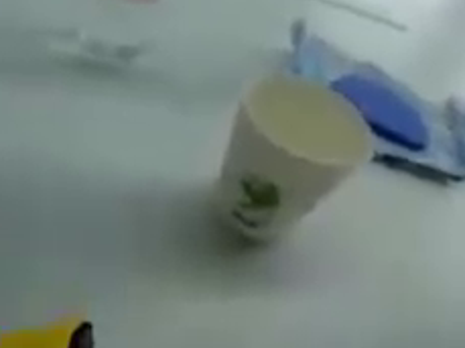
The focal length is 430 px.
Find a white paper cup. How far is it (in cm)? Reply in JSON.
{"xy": [256, 196], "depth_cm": 22.2}
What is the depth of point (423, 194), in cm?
35.8
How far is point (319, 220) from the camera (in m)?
0.286
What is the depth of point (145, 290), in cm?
20.1
